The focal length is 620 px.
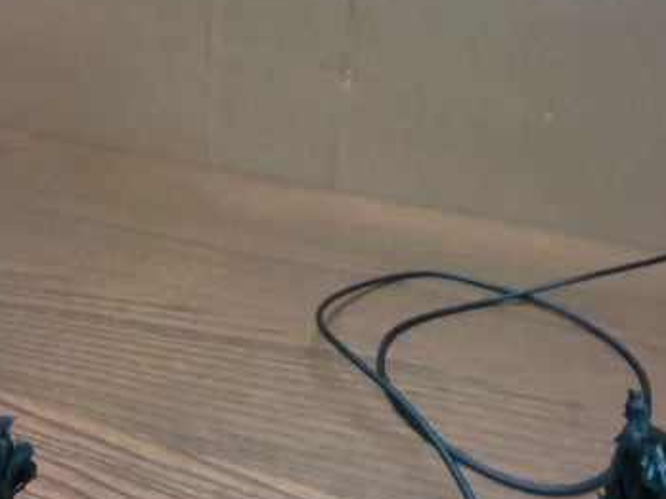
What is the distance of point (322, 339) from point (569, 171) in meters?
0.308

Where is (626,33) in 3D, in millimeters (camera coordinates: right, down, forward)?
(249, -184, 525)

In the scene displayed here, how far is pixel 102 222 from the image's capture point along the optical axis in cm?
54.8

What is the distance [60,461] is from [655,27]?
542 millimetres

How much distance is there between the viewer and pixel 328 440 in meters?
0.346

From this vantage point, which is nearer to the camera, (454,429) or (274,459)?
(274,459)

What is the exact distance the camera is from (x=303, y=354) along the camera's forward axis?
1.346 feet

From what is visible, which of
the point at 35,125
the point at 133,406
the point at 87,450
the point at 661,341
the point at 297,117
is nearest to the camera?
the point at 87,450

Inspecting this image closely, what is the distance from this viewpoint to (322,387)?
38.4 cm

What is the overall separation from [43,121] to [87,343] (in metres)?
0.431

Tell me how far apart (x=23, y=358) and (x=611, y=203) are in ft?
1.664

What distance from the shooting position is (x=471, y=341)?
0.440 m

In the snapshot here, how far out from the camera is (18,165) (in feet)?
2.123

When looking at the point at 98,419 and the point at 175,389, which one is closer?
the point at 98,419

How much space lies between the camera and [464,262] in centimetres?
53.7

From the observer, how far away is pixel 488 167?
1.979ft

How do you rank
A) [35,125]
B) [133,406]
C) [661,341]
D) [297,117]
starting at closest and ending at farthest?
[133,406]
[661,341]
[297,117]
[35,125]

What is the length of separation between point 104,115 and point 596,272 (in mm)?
541

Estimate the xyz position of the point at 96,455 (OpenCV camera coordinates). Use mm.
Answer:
(-123, 107, 323)

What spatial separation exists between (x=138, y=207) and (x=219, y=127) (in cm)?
13.8

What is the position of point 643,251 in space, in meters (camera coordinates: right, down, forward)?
(0.288, 0.001, 0.582)

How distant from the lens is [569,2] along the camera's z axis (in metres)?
0.527
